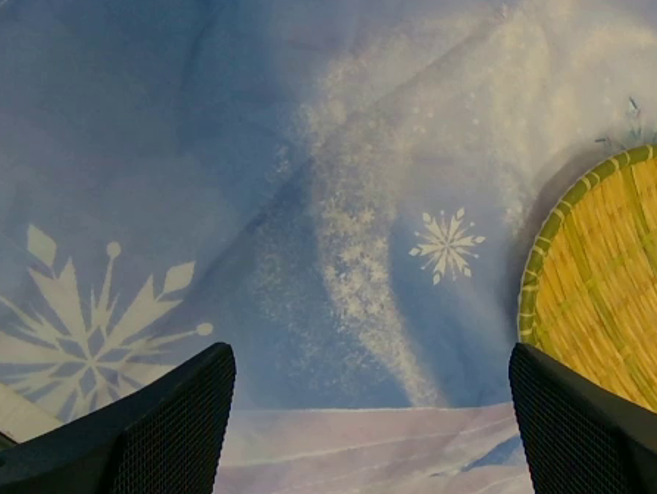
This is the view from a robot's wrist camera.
**What is the distance between the point at column 493, row 405 and the point at column 540, row 87, measured point to point? Report lengths in cm.**
18.2 centimeters.

**Estimate the true distance between the point at column 344, row 119 and the point at column 105, row 369. Report lengths in cm.**
16.7 centimeters.

**Of the point at column 105, row 369 and the point at column 493, row 405, which sits deeper in the scene?**
The point at column 493, row 405.

**depth of the point at column 165, row 310
Report lengths in cm.**
28.3 centimeters.

